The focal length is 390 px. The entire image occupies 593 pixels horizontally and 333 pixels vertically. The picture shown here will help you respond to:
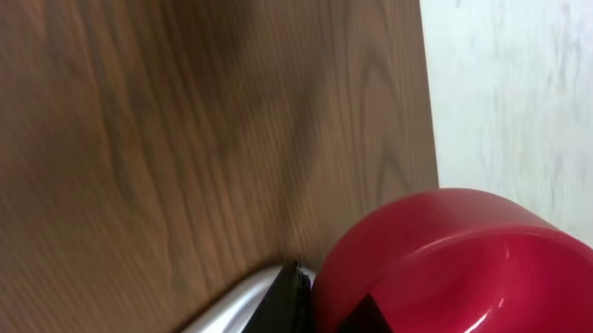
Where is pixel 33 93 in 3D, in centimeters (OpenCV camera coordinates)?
(-12.8, -3.6, 19.7)

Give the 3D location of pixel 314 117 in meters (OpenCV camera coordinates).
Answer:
(0.016, -0.042, 0.336)

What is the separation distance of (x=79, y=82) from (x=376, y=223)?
19.0 centimetres

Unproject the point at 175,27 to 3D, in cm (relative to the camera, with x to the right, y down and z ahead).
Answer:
(-7.2, -8.4, 23.7)

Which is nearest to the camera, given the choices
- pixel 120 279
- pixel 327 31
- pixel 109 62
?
pixel 109 62

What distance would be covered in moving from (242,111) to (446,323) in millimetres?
212

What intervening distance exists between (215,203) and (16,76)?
138mm

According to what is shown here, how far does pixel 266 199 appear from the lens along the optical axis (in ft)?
1.039

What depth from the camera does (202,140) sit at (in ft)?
0.875

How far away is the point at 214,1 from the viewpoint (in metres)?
0.251

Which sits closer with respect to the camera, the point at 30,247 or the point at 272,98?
the point at 30,247

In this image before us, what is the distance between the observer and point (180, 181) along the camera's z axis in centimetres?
26.2

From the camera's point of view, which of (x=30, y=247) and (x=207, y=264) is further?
(x=207, y=264)

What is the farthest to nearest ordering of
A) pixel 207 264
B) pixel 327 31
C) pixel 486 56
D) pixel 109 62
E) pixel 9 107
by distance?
pixel 486 56 > pixel 327 31 > pixel 207 264 > pixel 109 62 > pixel 9 107

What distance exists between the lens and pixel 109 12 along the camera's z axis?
0.694ft

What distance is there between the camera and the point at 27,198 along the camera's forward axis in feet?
0.673

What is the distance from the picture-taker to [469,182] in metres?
0.479

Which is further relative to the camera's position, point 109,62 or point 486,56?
point 486,56

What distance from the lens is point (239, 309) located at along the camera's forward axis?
283 millimetres

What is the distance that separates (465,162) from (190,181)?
342 millimetres

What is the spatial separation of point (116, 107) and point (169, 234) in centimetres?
8.9

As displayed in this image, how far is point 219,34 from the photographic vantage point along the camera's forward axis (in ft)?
0.848
